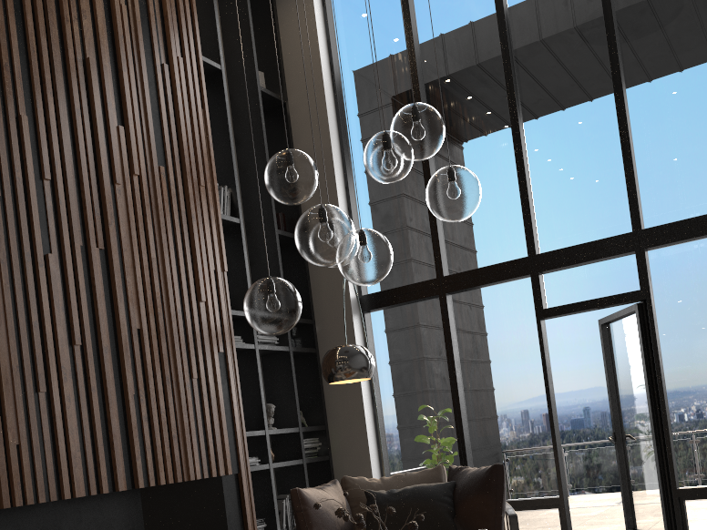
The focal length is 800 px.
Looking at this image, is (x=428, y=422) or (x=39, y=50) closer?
(x=39, y=50)

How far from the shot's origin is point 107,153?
5.69 m

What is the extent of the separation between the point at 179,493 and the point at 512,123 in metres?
4.14

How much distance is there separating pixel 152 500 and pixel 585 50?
5014 mm

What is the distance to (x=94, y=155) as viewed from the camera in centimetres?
559

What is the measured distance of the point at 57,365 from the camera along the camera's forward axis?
485cm

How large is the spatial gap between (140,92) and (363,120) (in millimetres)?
2538

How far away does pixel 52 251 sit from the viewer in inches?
199

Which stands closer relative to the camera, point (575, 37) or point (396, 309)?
point (575, 37)

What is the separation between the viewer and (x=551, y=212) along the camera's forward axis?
6.97 m

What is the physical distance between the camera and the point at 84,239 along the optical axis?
5.31 m

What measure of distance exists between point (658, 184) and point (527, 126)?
123cm

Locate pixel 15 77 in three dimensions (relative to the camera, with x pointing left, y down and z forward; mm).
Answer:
(2070, -1119, 5165)

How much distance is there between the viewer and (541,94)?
717 cm

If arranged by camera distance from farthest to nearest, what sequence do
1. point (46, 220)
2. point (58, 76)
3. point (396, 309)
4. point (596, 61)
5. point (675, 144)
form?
point (396, 309) → point (596, 61) → point (675, 144) → point (58, 76) → point (46, 220)

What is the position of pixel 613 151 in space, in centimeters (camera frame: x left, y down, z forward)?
(-210, -89, 679)

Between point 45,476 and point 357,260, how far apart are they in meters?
2.55

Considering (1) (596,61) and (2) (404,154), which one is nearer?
(2) (404,154)

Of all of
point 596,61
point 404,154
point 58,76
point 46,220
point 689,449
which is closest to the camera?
point 404,154

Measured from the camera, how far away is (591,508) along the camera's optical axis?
9230 mm

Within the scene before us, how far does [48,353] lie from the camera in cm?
478

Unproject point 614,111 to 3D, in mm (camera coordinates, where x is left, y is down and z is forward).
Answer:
(-2105, -1205, 6832)

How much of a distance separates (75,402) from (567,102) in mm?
4652
